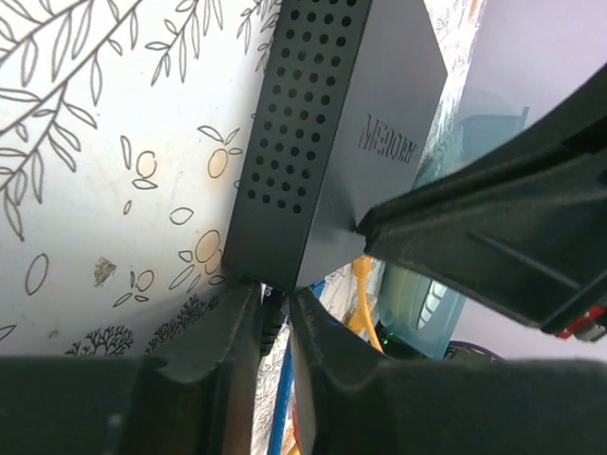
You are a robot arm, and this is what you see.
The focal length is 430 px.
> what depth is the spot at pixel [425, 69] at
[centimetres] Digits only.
19.0
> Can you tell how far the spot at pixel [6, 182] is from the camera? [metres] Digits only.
0.062
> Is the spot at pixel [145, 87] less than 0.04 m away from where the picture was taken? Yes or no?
No
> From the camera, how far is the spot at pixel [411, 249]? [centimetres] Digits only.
15.7
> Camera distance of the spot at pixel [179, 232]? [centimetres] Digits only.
10.6
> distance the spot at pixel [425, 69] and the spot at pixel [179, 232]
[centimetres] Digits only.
13.8
